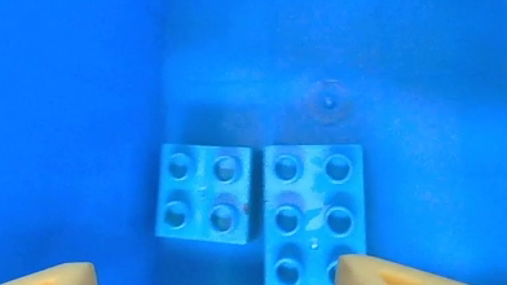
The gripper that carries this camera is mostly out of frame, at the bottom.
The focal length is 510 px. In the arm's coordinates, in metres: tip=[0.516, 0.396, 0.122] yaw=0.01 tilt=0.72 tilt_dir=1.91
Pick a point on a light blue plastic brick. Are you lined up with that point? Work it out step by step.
Light blue plastic brick: pixel (313, 197)
Spot straight below the gripper: (276, 251)
Gap right in the picture ≈ 0.012 m
Gap up in the picture ≈ 0.017 m
Picture right, in the arm's axes = (cos(yaw), sin(yaw)) = (cos(0.01), sin(0.01)) = (1.000, 0.010)
Picture up, in the arm's axes = (-sin(yaw), cos(yaw)) = (-0.010, 1.000)
Move = gap right × picture right + gap up × picture up = 0.012 × (1.000, 0.010) + 0.017 × (-0.010, 1.000) = (0.012, 0.017) m
Goal = tip + move = (0.516, 0.396) + (0.012, 0.017) = (0.528, 0.413) m
Distance to move = √(0.012² + 0.017²) = 0.021 m
Lined up (within 0.02 m)? 0.021 ≥ 0.02, so no
